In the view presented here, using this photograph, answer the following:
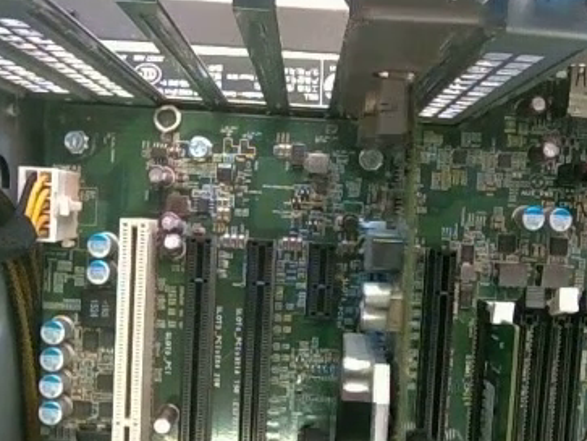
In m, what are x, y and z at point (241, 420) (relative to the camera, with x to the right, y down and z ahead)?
(-0.018, 0.070, 0.221)

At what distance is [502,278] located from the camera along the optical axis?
0.709ft

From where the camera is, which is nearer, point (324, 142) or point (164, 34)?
point (164, 34)

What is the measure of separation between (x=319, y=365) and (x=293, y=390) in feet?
0.041

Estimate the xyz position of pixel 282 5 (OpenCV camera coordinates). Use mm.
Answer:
(-2, -38, 114)

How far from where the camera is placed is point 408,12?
0.110 m

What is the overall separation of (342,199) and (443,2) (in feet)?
0.377

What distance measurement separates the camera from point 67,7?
0.123 meters

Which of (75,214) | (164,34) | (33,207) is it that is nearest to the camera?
(164,34)

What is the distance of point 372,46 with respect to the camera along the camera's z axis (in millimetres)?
127

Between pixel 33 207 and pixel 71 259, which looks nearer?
pixel 33 207

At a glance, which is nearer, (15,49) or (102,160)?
(15,49)

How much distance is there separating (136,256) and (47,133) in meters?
0.053

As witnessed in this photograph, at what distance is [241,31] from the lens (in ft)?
0.421

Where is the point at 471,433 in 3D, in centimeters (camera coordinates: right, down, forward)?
(6.3, 7.5, 21.7)

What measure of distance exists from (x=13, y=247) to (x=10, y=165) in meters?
0.051

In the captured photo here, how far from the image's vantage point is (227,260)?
0.726 feet

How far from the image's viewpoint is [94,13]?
12.7 centimetres

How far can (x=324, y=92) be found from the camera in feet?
0.619

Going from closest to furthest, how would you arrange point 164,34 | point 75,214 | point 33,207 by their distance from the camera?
1. point 164,34
2. point 33,207
3. point 75,214

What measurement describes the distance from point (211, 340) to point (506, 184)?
116 millimetres

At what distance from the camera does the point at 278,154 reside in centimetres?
22.1

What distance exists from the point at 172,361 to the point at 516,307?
0.390 feet
